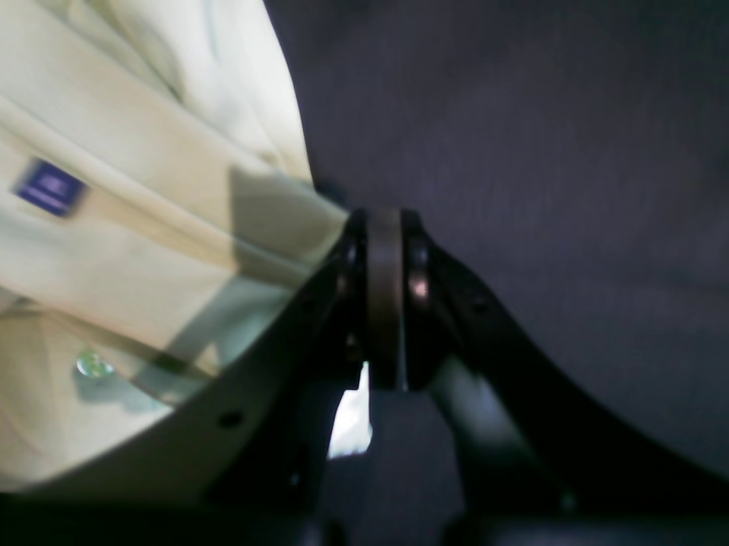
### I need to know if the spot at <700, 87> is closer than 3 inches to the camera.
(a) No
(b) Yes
a

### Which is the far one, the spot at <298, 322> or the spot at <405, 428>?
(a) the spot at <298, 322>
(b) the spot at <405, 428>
b

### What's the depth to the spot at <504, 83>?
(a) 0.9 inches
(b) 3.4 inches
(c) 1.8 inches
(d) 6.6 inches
d

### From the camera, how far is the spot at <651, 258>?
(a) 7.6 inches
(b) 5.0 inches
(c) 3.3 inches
a

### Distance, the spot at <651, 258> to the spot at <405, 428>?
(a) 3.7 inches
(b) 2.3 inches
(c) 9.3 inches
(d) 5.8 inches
d

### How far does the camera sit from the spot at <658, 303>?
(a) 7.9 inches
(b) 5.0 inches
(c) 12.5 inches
a

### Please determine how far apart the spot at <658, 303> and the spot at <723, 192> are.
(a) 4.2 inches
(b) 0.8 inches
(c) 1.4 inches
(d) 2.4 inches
d

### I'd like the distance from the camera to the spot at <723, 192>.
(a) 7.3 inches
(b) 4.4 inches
a

